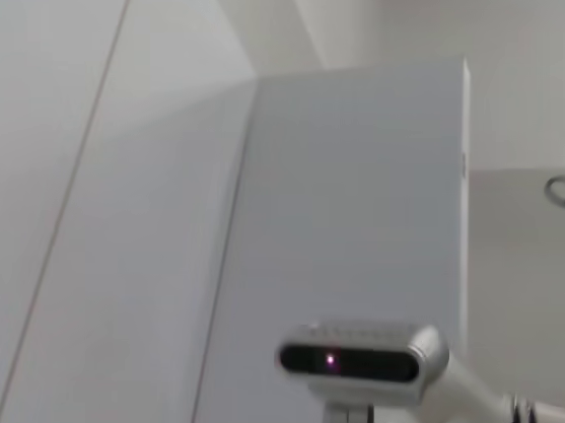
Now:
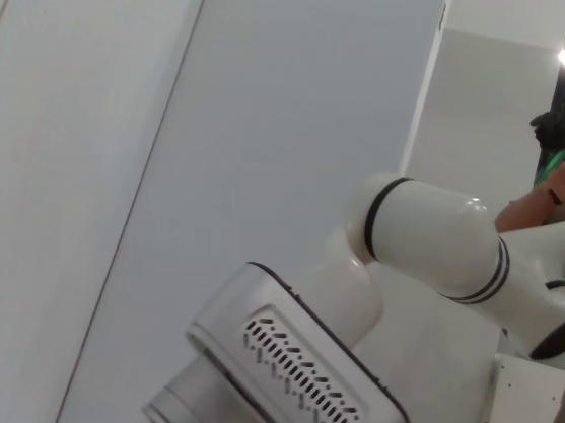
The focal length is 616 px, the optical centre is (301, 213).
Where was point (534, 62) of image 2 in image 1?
[564, 181]
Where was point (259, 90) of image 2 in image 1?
[301, 267]
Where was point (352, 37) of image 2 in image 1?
[381, 199]
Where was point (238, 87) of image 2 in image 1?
[281, 269]
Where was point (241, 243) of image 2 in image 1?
out of view
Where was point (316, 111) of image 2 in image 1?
[362, 276]
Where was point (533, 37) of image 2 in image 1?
[555, 157]
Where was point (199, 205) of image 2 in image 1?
[262, 397]
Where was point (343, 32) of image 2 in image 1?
[371, 197]
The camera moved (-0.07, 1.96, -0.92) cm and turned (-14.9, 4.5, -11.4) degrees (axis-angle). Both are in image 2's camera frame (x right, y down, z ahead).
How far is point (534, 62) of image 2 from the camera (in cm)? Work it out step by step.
Same point in image 1: (564, 181)
Lens distortion: small
Without the rotation = (564, 181) rotated by (14.9, -4.5, 11.4) degrees = (534, 69)
Parallax in y = 69 - 62 = 7 px, too small to triangulate
Depth by eye ≈ 210.0 cm
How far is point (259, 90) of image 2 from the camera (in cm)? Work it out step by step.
Same point in image 1: (301, 267)
Lens distortion: small
Without the rotation = (301, 267) rotated by (14.9, -4.5, 11.4) degrees = (258, 101)
Parallax in y = 101 - 90 = 11 px
Pixels from centre = 101 - 213 = -112 px
Depth = (focal length × move down - pixels from centre × move ahead) / parallax = (616 × 1.96 - (-112) × (-0.92)) / 11 = (1207.36 - 103.04) / 11 = 1104.32 / 11 = 100.4 cm
